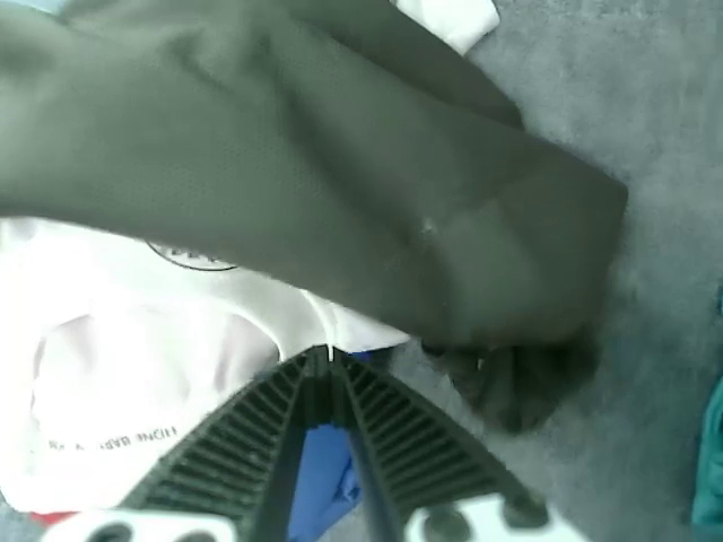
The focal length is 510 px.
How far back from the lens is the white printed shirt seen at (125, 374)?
148 millimeters.
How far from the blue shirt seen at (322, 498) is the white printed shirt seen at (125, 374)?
89 millimeters.
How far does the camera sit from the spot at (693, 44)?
223 millimeters.
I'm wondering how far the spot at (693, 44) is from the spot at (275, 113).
198 millimeters.
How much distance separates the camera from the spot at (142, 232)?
129 millimeters.
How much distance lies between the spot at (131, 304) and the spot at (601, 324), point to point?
177 millimeters.
